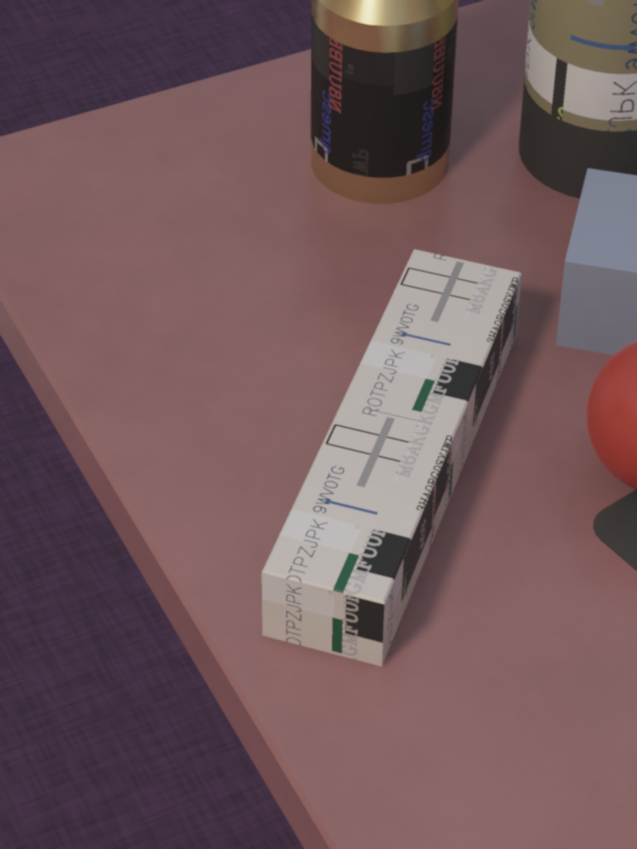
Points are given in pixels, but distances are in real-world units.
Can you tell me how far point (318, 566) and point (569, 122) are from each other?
0.287m

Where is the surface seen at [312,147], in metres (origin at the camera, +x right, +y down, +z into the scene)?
(-0.003, -0.127, 1.073)

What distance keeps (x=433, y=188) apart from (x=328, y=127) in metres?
0.060

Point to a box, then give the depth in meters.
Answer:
[391,459], 0.895 meters

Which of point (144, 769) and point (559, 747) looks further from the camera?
point (144, 769)

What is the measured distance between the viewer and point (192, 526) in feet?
3.014

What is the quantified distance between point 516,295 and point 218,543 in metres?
0.169

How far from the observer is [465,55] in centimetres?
114.7

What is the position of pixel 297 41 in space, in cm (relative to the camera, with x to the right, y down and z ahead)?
(-2.3, -41.1, 250.9)

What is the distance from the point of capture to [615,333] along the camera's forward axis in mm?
984

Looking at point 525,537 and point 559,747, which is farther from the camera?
point 525,537

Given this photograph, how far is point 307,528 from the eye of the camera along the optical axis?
86.8 cm

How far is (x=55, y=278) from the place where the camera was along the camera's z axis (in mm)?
1025

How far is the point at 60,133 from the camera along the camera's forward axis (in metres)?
1.100

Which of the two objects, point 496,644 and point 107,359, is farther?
point 107,359

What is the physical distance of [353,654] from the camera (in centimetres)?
86.8

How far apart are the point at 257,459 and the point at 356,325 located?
9.1 centimetres

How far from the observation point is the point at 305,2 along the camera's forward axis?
2561 mm
